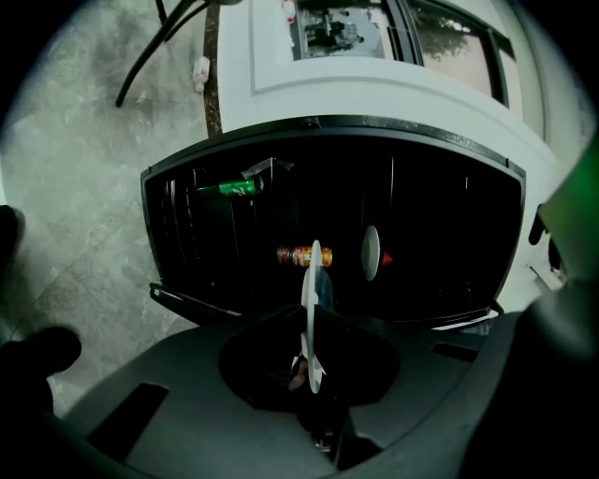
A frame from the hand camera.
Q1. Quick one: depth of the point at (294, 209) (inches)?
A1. about 18.0 in

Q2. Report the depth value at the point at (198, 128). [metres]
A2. about 0.443 m

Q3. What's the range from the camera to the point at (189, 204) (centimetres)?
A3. about 42.4 cm

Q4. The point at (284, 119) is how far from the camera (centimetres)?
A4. about 16.8 cm

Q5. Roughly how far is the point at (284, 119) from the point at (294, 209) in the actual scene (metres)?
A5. about 0.298 m

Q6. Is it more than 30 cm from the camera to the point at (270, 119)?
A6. yes

